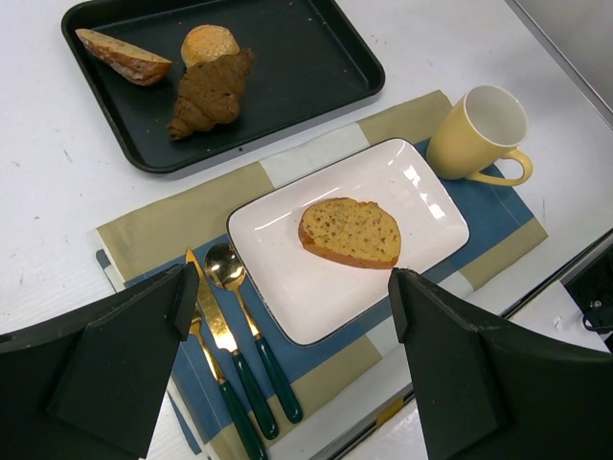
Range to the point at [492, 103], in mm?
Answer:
Roughly 430 mm.
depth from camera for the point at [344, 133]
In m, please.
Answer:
0.461 m.
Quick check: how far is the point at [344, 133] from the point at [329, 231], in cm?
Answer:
Close to 14.2 cm.
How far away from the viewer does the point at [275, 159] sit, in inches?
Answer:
I'd estimate 16.8 in.
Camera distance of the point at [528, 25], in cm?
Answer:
Maybe 64.5 cm.
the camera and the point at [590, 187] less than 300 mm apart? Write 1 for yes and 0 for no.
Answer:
0
